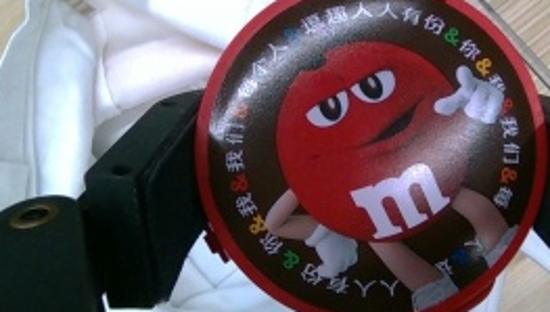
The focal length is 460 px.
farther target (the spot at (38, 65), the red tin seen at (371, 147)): spot at (38, 65)
